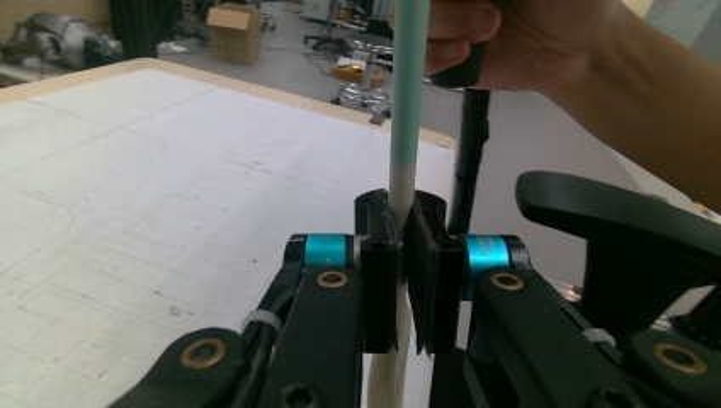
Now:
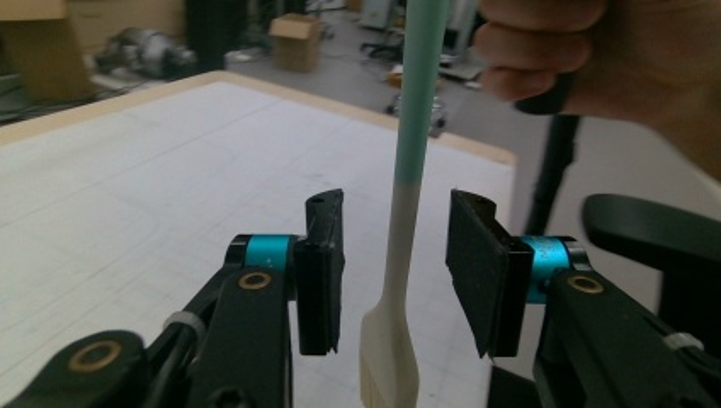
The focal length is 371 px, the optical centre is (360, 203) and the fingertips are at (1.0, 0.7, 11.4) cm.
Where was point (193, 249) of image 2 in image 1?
[116, 244]
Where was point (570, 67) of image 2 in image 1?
[485, 35]
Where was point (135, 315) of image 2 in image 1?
[46, 320]
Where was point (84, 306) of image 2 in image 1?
out of view
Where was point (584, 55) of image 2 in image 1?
[496, 22]
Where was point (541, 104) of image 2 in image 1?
[460, 76]
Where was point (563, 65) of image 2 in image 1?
[478, 33]
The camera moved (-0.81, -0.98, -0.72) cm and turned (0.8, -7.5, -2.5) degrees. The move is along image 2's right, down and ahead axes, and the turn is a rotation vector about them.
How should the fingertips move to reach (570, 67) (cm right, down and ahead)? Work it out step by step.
Same point in image 1: (485, 35)
Lens distortion: small
Corrected for the turn = (485, 35) rotated by (-0.8, 7.5, 2.5) degrees = (549, 39)
Parallax in y = 39 − 67 = -28 px
Pixels from centre = 39 − 203 = -164 px
Depth = (focal length × move down − pixels from centre × move ahead) ÷ parallax = (371 × (-0.98) − (-164) × (-0.72)) ÷ (-28) = (-363.58 − 118.08) ÷ (-28) = -481.66 ÷ (-28) = 17.2 cm
Right of the camera = (x − centre x) × depth ÷ focal length = (570 − 360) × 17.2 ÷ 371 = 9.7 cm
Down from the camera = (y − centre y) × depth ÷ focal length = (67 − 203) × 17.2 ÷ 371 = -6.3 cm
From the fingertips = (right, down, depth) − fingertips = (9.7, -6.3, 17.2) − (1.0, 0.7, 11.4) = (8.7, -7.0, 5.8) cm
Is that point where the fingertips would close? no
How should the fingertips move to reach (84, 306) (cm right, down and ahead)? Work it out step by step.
Same point in image 1: out of view, so can't triangulate
Estimated depth ≈ 23.8 cm
Right of the camera ≈ -18.0 cm
Down from the camera ≈ 6.7 cm
From the fingertips = (right, down, depth) − fingertips = (-18.0, 6.7, 23.8) − (1.0, 0.7, 11.4) = (-19.0, 6.0, 12.4) cm
Is that point where the fingertips would close? no
